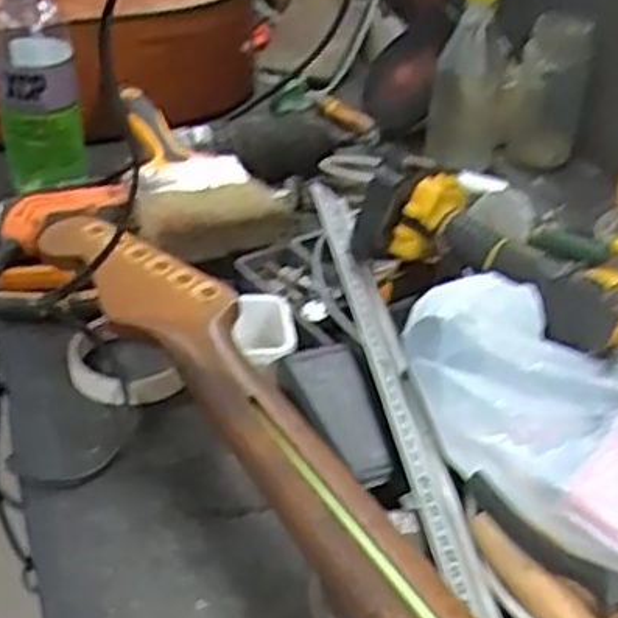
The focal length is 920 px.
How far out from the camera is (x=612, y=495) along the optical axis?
18.35 inches

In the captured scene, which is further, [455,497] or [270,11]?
[270,11]

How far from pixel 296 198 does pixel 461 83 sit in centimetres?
20.7

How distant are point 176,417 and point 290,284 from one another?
150mm

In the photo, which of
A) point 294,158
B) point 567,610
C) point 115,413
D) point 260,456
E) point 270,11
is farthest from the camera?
point 270,11

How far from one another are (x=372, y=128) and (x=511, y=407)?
1.618 ft

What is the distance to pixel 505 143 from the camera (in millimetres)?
953

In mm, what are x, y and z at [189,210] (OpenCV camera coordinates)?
(-94, -76, 745)

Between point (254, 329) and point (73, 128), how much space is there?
0.264m

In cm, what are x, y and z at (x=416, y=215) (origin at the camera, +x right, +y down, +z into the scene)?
(7.5, -6.4, 64.9)

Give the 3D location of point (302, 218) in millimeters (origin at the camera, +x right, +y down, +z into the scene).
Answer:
(-5, -79, 831)

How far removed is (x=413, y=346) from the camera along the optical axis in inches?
22.10

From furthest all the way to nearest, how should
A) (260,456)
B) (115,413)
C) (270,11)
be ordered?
(270,11), (115,413), (260,456)

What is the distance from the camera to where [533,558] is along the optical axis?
45.6cm

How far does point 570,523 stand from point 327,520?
0.128 m

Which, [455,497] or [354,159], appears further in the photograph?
[354,159]

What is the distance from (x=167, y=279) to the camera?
621mm

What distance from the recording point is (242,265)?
0.739 m

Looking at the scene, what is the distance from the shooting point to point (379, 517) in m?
0.475

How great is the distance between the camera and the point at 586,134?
956 millimetres

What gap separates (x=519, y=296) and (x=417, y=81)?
0.426 meters

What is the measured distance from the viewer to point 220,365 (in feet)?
1.799

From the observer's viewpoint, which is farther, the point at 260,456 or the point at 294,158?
the point at 294,158
